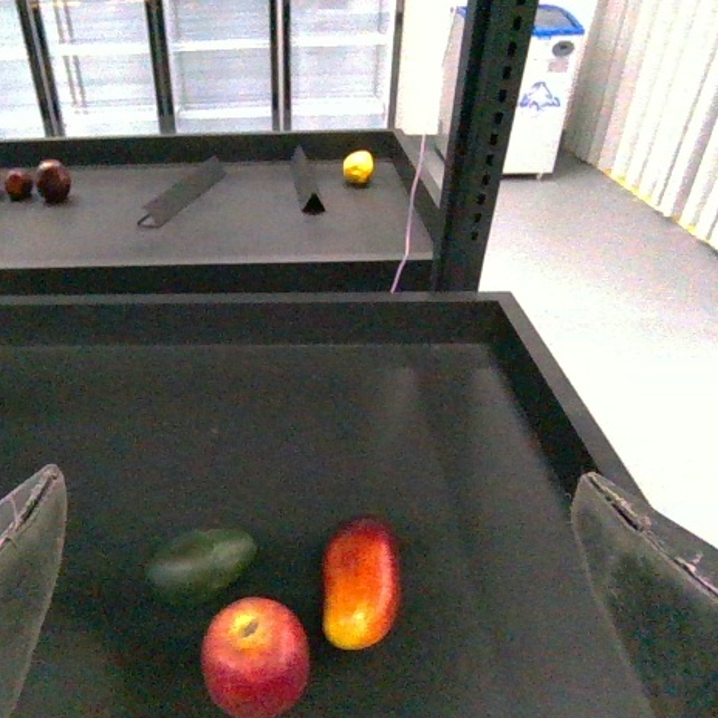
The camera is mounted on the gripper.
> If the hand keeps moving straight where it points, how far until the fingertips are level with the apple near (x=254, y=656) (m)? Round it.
0.19 meters.
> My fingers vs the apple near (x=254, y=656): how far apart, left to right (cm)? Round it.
Left by 2 centimeters.
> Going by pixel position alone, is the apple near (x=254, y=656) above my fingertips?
No.
